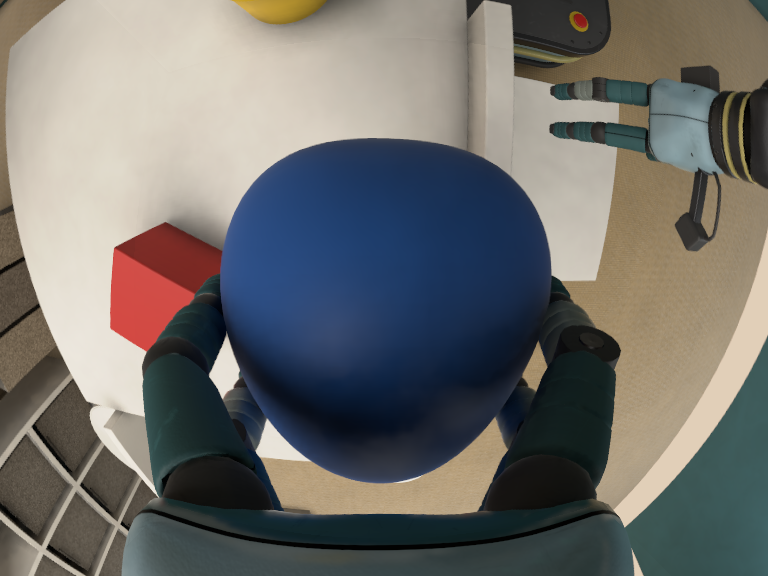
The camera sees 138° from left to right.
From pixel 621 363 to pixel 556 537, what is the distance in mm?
1490

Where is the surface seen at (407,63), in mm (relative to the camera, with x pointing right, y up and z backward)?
(21, 203, -239)

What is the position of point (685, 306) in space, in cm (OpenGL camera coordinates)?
(136.0, -8.3, -98.0)

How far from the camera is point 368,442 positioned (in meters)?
0.065

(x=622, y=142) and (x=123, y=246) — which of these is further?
(x=123, y=246)

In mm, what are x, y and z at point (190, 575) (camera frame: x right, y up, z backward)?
(-21, -31, -20)

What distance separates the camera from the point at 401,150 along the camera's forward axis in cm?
8.4

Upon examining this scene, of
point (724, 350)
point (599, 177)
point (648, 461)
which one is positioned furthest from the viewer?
point (648, 461)

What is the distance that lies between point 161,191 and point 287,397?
1.085 feet

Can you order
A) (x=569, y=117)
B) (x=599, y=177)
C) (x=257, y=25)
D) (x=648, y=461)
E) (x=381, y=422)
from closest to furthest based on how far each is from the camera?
(x=381, y=422), (x=257, y=25), (x=569, y=117), (x=599, y=177), (x=648, y=461)

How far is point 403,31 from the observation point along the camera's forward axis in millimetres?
225

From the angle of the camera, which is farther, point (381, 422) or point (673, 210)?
point (673, 210)

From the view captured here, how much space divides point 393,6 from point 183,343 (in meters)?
0.314

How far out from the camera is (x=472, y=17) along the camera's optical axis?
205 millimetres

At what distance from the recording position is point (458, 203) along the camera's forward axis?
0.231 ft

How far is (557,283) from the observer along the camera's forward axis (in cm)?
10.7

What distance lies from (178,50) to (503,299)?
0.373 m

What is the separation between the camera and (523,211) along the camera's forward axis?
0.082 meters

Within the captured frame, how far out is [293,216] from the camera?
2.79 inches

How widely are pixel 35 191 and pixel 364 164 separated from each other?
0.557m

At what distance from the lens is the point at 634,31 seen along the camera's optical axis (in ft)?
1.795

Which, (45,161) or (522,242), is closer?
(522,242)

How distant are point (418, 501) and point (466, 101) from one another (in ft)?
5.850
